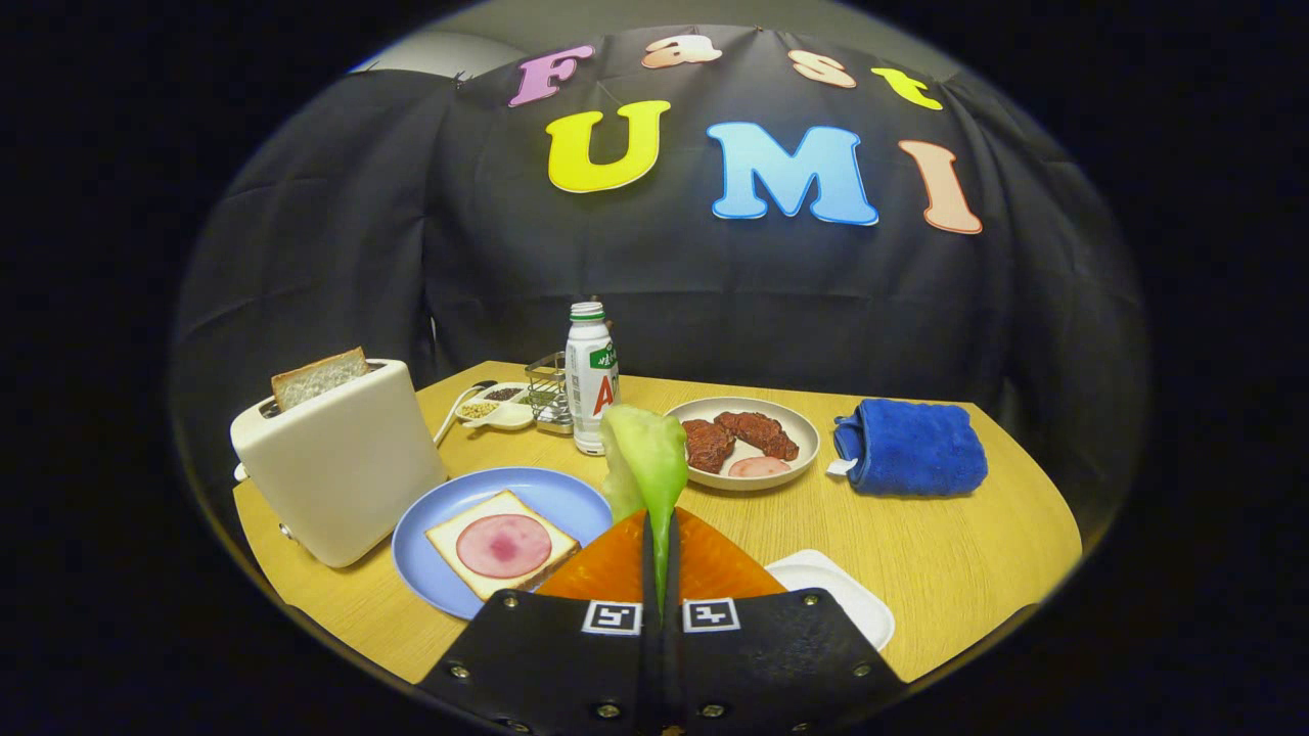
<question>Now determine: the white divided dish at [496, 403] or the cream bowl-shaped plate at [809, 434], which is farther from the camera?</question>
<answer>the white divided dish</answer>
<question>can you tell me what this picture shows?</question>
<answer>a gripper holds a piece of green lettuce-like leaf over a wooden table set with a toaster, plates of food, a bottle and a folded blue cloth, with colorful letters on a black curtain behind.</answer>
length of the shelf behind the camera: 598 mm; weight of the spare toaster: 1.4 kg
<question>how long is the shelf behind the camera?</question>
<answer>598 mm</answer>
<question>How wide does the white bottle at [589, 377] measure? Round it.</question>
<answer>6 cm</answer>
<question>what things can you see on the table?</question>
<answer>toaster, bread, blue plate, sliced meat, white bottle, divided dish, wire basket, cream plate, blue cloth, white tray</answer>
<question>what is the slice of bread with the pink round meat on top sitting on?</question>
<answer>it's sitting on the blue plate.</answer>
